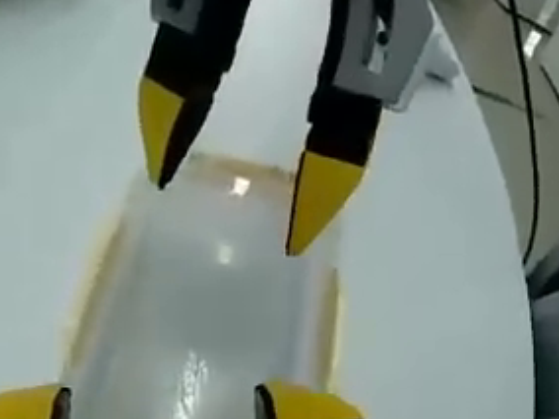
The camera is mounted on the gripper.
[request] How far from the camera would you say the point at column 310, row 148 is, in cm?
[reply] 14 centimetres
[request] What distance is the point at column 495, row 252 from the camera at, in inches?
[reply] 13 inches
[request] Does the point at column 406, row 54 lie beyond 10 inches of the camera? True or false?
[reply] false
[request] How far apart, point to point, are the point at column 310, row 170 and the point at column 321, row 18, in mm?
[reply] 393 millimetres
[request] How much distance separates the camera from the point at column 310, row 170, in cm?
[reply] 14 centimetres
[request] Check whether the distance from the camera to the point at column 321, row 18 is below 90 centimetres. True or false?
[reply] true
